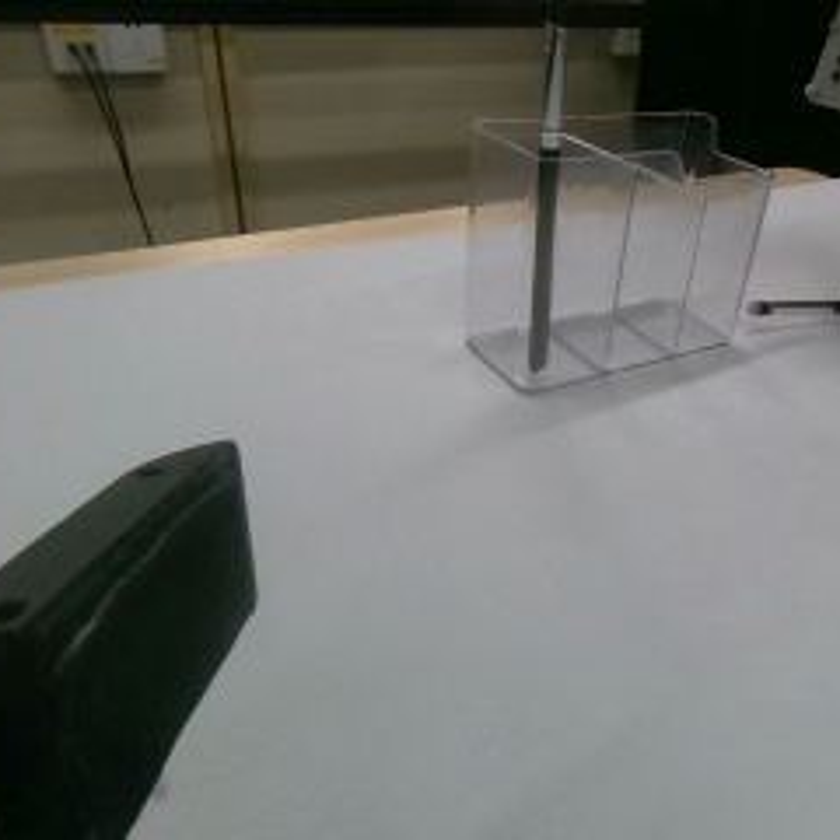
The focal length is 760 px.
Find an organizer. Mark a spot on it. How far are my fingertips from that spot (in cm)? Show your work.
Where the fingertips would meet: at (591, 470), depth ≈ 11.4 cm
Organizer: at (663, 201), depth ≈ 30.8 cm
Forward = object depth - fingertip depth = 30.8 - 11.4 = 19.4 cm
Right of the fingertips ≈ 4.6 cm
Down from the fingertips ≈ -9.6 cm
Straight-line distance = sqrt(forward^2 + right^2 + down^2) = sqrt(19.4^2 + 4.6^2 + (-9.6)^2) = 22.1 cm
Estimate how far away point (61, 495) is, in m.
0.255
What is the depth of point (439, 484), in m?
0.274
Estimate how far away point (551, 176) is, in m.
0.276
